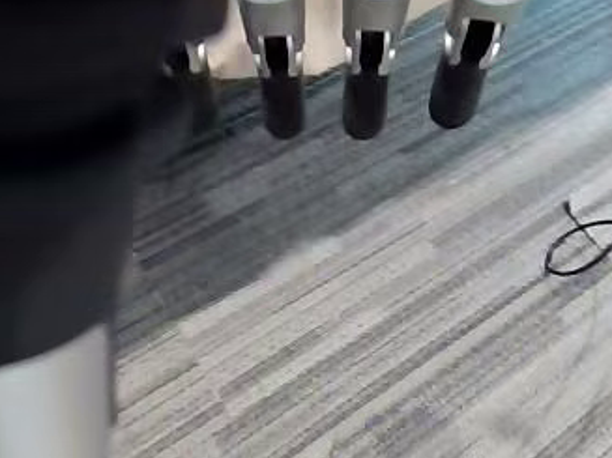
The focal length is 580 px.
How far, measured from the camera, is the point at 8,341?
0.07 m

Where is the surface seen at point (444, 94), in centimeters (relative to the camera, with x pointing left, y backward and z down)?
(-3.9, -16.0, -3.7)

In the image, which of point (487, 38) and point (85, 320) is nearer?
point (85, 320)

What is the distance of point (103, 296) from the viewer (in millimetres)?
81

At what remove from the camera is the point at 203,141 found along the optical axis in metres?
0.73

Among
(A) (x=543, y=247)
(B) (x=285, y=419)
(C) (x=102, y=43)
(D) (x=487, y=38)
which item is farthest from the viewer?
(A) (x=543, y=247)

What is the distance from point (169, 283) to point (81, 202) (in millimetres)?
592

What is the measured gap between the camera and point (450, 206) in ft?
2.37

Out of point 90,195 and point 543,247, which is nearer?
point 90,195

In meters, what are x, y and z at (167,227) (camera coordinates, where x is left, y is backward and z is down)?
(0.154, -0.675, -0.001)

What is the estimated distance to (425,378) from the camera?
0.62 meters

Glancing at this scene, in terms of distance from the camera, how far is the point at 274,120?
198 mm

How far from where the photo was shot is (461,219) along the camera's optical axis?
0.71 metres

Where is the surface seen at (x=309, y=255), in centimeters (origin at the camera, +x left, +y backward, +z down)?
(-0.6, -67.5, 3.1)

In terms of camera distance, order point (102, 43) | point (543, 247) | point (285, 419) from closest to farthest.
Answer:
point (102, 43), point (285, 419), point (543, 247)

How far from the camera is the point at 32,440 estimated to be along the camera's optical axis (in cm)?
8.3

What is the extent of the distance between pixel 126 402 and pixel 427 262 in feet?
1.18

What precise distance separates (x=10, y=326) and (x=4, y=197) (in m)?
0.02

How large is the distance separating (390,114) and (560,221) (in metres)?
0.26

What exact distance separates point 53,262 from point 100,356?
2.1cm

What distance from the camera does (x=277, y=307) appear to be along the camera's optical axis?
2.114 feet

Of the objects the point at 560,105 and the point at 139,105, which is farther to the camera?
the point at 560,105

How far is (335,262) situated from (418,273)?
0.10 metres
